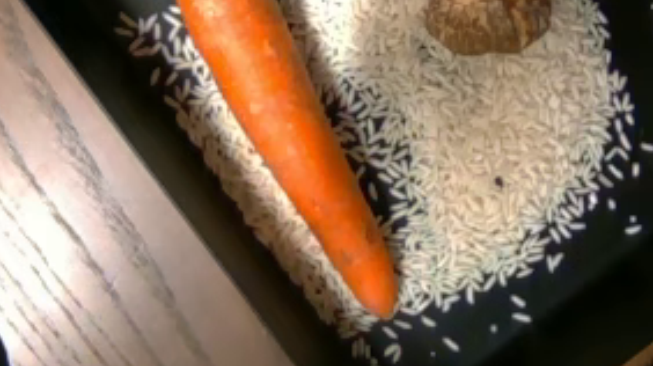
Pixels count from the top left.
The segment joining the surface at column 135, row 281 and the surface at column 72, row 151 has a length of forty-nine millimetres.
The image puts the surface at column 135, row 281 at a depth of two hundred sixty-eight millimetres.
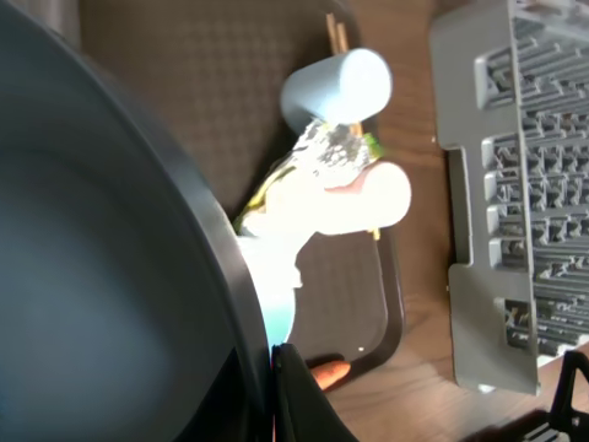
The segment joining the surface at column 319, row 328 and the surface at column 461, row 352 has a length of two hundred thirty-two millimetres.
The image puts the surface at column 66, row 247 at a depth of one hundred twenty-five millimetres.
